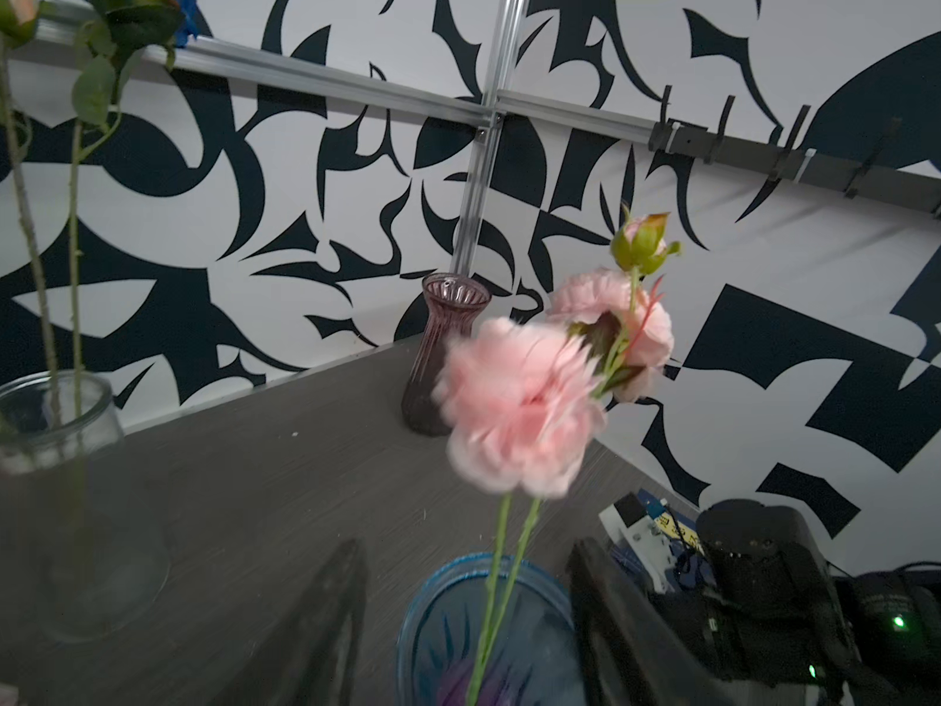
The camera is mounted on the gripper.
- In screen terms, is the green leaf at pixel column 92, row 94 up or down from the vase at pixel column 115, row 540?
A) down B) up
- B) up
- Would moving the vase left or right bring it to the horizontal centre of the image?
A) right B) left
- A) right
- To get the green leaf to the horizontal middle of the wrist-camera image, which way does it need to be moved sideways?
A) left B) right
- B) right
